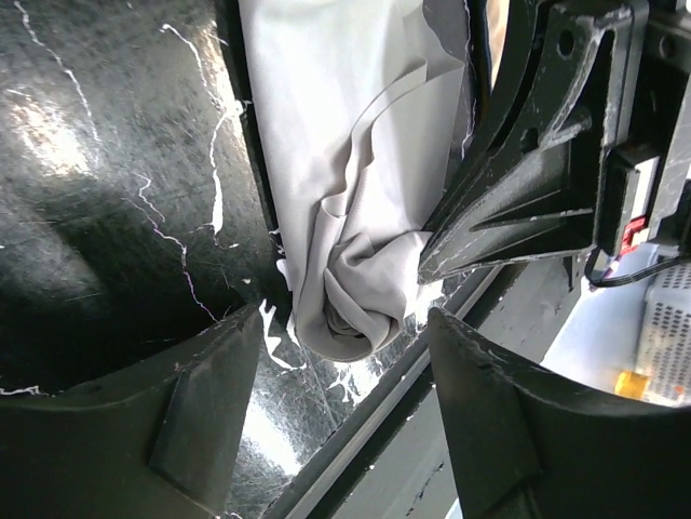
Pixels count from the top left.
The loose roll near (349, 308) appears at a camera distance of 15.9 cm.
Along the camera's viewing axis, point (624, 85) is 13.3 cm out.
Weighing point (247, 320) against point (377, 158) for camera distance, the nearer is point (247, 320).
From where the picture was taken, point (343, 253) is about 16.5 cm away.
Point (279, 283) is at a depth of 15.8 cm.
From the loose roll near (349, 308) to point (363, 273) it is 1.5 cm.
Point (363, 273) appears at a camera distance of 16.1 cm.
